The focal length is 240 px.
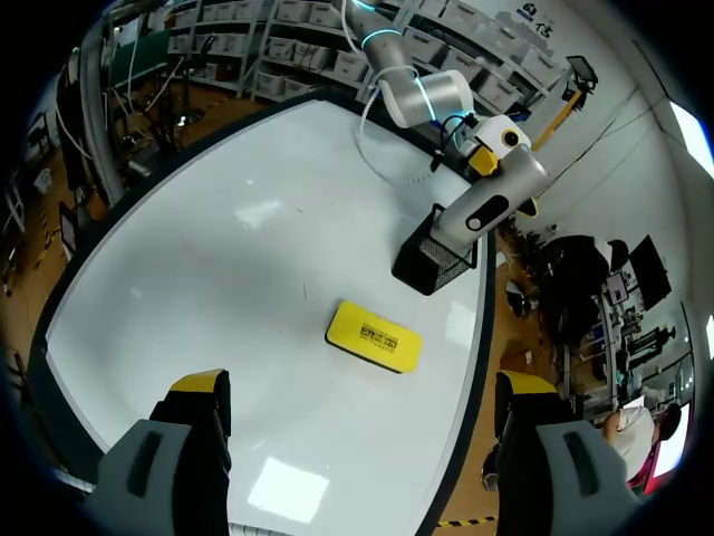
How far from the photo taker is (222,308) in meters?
0.230

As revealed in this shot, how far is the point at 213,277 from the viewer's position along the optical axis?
241mm

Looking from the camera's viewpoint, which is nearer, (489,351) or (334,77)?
(489,351)

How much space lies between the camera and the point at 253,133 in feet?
1.275

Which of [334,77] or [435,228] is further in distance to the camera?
[334,77]

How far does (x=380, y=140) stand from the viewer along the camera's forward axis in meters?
0.539

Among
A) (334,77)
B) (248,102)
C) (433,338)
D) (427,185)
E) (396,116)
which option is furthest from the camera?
(248,102)

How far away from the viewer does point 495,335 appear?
4.771 feet

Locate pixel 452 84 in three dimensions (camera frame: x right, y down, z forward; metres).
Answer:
(0.163, -0.344, 0.303)

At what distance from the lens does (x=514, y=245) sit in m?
2.189

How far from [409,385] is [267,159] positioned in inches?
16.79

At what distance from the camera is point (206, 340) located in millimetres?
206

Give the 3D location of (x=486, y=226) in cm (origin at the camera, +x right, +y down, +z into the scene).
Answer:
(13.7, -5.2, 23.0)

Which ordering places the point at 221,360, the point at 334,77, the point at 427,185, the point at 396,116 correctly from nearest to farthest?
1. the point at 221,360
2. the point at 396,116
3. the point at 427,185
4. the point at 334,77

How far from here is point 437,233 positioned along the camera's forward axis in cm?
27.3

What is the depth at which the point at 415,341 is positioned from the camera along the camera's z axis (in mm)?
267

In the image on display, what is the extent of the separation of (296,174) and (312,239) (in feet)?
0.458

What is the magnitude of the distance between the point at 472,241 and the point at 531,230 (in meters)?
2.818

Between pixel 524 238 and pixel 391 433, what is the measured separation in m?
2.847

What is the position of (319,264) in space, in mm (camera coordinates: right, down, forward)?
(-56, -12, 304)

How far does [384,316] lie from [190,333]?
240mm

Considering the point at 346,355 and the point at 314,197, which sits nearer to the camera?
the point at 346,355

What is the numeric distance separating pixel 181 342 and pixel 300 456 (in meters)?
0.176
